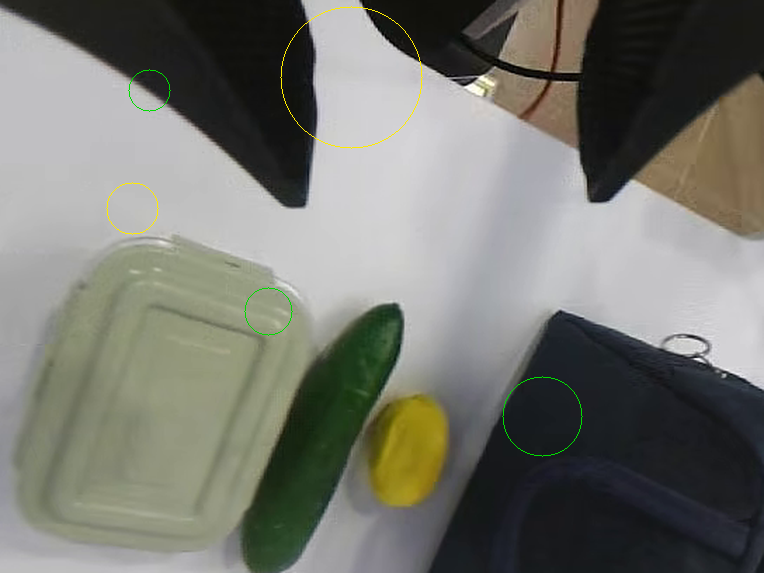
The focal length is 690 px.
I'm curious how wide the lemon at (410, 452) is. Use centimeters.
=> 4.9 centimeters
